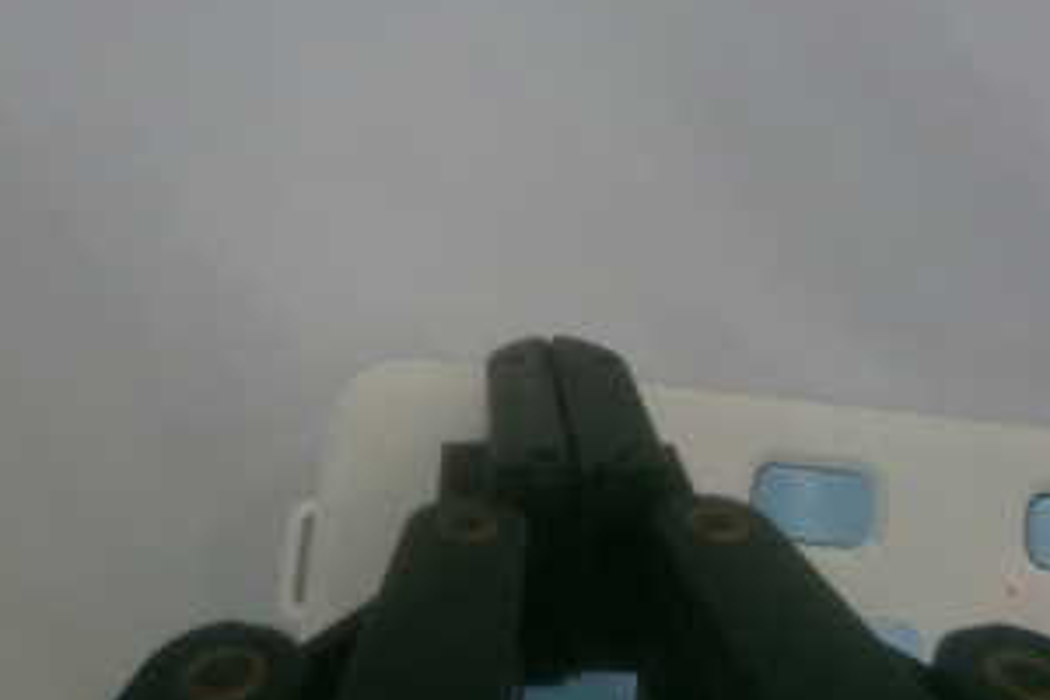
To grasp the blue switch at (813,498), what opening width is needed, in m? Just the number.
0.011
